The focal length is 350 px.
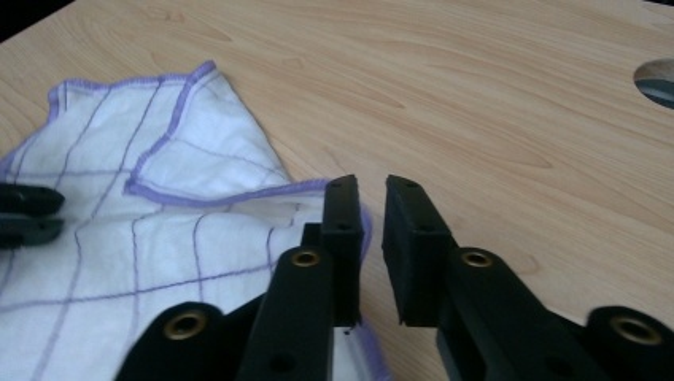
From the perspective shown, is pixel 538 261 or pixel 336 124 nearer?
pixel 538 261

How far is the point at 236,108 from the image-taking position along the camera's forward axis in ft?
0.86

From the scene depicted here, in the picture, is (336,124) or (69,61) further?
(69,61)

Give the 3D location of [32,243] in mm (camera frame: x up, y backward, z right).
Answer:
(-32, -203, -180)

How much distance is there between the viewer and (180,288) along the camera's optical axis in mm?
190

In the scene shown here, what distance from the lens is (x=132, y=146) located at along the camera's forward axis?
0.836 ft

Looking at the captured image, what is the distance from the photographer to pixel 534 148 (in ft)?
0.68

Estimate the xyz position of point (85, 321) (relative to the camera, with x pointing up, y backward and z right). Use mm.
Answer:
(-72, -187, -137)

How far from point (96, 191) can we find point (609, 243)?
12.21 inches

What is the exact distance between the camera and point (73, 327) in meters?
0.18

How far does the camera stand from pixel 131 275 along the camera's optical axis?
0.648 ft

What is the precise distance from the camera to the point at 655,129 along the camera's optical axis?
20.5cm

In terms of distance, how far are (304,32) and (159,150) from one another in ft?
0.52

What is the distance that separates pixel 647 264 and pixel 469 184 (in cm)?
8.9

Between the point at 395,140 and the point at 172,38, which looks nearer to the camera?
the point at 395,140

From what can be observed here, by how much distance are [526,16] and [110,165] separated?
34.0 cm

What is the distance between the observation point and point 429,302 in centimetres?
7.4

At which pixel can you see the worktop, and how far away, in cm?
[477,94], 23.8 cm
